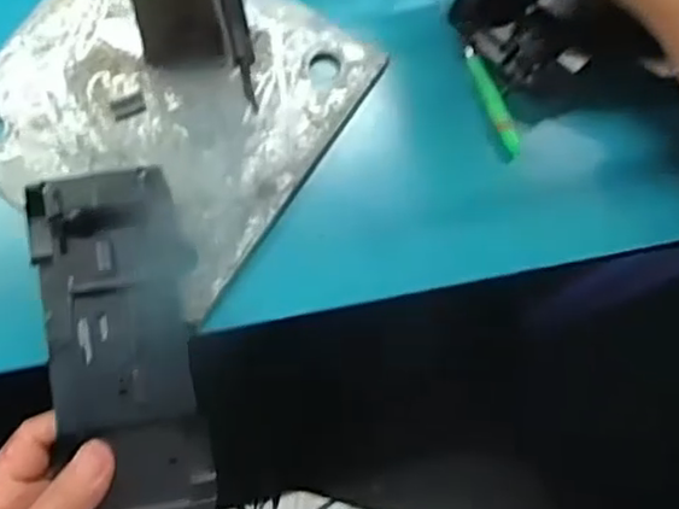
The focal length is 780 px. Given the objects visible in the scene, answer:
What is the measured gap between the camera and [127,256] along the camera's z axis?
0.39 metres

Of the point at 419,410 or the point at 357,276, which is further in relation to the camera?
the point at 419,410

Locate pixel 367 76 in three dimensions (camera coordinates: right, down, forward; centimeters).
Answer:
(1.5, -10.4, 46.1)

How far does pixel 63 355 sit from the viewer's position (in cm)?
37.1

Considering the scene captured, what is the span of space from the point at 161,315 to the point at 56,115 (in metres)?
0.14

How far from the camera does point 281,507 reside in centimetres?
55.3

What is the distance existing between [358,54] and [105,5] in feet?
0.51

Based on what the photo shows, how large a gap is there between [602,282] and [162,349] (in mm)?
424

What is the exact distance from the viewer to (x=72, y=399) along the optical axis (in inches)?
14.47

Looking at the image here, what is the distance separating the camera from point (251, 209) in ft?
1.42

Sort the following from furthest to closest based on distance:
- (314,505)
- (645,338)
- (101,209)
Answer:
(645,338), (314,505), (101,209)

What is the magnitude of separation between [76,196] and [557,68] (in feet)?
0.90

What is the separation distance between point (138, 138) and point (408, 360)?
354mm

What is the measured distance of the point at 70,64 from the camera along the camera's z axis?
448 mm

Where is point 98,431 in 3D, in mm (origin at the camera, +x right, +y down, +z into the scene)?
(-115, 85, 364)

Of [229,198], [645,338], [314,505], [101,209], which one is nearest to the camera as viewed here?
[101,209]

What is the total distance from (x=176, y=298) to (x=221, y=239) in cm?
4.3

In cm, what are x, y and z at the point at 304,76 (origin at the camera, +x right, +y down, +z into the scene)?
(-2.1, -10.5, 46.0)

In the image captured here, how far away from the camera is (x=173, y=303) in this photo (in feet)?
1.31

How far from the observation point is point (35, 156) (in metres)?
0.43

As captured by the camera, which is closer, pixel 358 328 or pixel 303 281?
pixel 303 281

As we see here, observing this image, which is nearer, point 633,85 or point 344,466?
point 633,85

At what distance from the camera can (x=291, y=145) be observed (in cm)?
44.5
